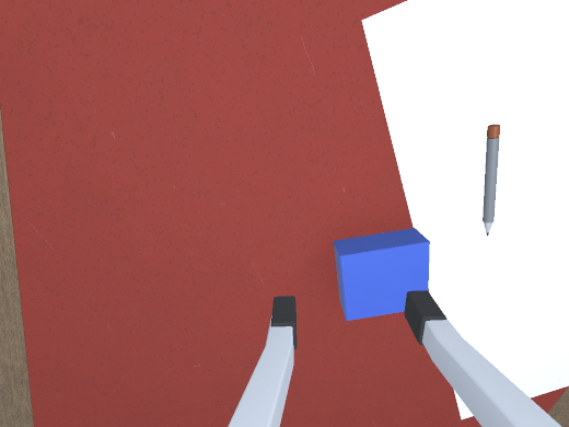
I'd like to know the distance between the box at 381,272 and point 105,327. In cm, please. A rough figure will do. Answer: 28
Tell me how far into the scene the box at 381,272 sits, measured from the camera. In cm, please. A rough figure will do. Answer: 26
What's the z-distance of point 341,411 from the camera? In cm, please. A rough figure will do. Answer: 36
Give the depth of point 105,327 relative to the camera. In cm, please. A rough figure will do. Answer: 31
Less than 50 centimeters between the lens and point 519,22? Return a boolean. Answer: True
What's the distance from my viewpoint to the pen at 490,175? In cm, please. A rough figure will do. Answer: 26
